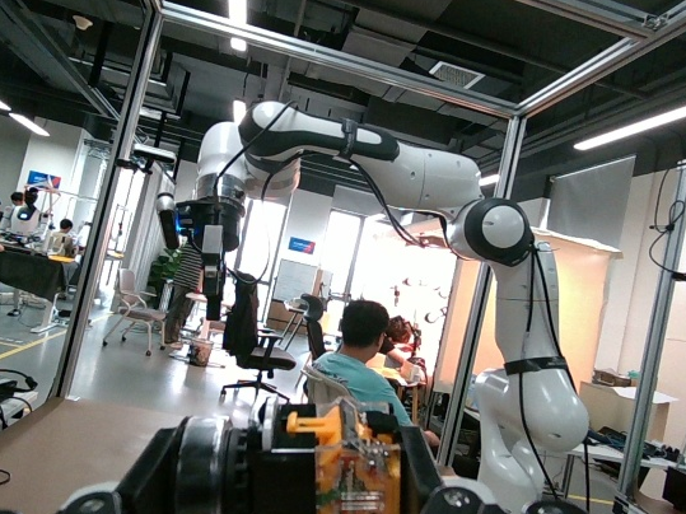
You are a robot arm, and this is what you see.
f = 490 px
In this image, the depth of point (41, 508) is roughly 82.4cm.
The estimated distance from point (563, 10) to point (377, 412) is 123.0cm.
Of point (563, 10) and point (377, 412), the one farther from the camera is point (563, 10).
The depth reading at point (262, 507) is 13.3cm.
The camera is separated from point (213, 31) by 146.6cm.
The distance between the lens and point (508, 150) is 164.9cm.
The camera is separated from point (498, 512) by 11.4cm.
